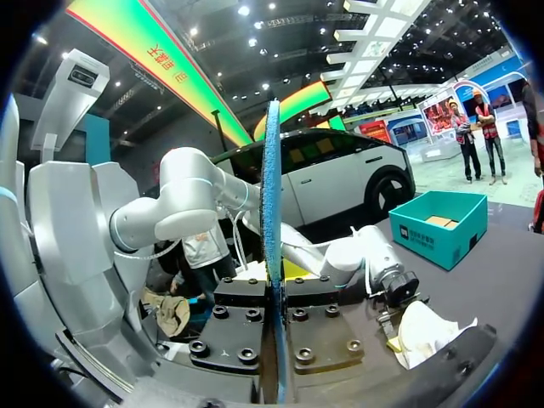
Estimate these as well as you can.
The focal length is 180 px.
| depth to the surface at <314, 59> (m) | 5.1 |
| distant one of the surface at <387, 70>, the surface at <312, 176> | surface at <387, 70> |
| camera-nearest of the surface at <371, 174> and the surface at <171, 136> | surface at <371, 174> |
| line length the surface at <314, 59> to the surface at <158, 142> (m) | 6.6 |
